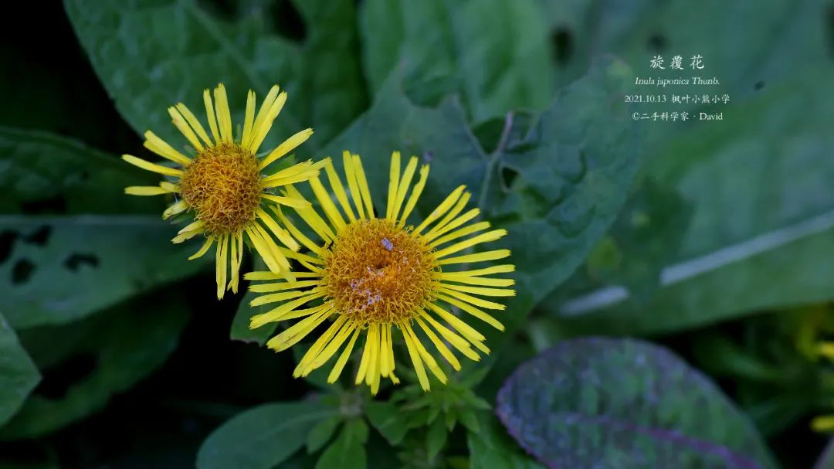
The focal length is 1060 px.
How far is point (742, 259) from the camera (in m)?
0.204
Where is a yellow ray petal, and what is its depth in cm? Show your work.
Location: (283, 310)
Edge pixels: (249, 324), (323, 293)
Size in the image = sqrt((323 - 249)**2 + (324 - 293)**2) = 80 px
Physical size ~ 1.0 cm
Depth = focal length * physical size / size in the image = 1060 * 1.0 / 80 = 13.2 cm
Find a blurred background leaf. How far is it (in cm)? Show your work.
Location: (624, 410)
Edge pixels: (501, 391), (764, 443)
Size in the image = sqrt((764 - 501)**2 + (443 - 391)**2) = 268 px
Physical size ~ 4.2 cm
Depth = focal length * physical size / size in the image = 1060 * 4.2 / 268 = 16.6 cm
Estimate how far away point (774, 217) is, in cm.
20.5
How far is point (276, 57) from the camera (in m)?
0.184
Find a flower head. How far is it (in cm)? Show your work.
Location: (385, 277)
Edge pixels: (250, 287), (513, 270)
Size in the image = sqrt((513 - 250)**2 + (287 - 270)**2) = 264 px
Physical size ~ 3.5 cm
Depth = focal length * physical size / size in the image = 1060 * 3.5 / 264 = 14.1 cm
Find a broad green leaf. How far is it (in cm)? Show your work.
Location: (537, 164)
Edge pixels: (332, 142), (625, 195)
Size in the image = sqrt((625 - 332)**2 + (195 - 142)**2) = 298 px
Physical size ~ 4.5 cm
Depth = focal length * physical size / size in the image = 1060 * 4.5 / 298 = 16.0 cm
